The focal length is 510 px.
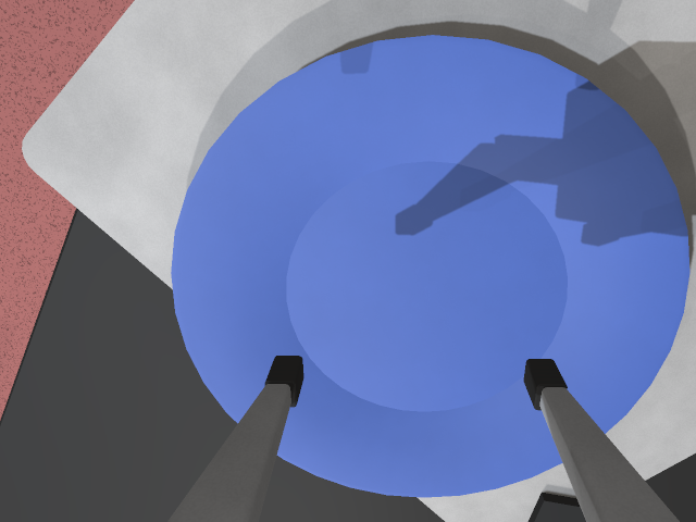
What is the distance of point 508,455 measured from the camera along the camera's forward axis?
30.0 centimetres

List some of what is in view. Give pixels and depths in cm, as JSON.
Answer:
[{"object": "plate", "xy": [431, 260], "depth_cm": 26.5}]

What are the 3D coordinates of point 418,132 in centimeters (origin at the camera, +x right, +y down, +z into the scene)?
(3.3, -6.0, 23.4)

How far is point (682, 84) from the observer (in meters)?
0.221

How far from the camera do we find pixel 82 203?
0.276 metres

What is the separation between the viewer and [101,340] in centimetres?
31.1

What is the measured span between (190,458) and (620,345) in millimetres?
274

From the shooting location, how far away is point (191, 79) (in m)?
0.245

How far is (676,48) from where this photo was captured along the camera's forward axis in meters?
0.216

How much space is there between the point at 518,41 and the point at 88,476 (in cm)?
37.3

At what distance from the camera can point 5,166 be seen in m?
1.221

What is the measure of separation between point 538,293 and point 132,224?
0.717 feet

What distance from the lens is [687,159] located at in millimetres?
234

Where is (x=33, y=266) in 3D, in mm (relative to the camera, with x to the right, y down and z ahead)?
(-766, 15, 1321)
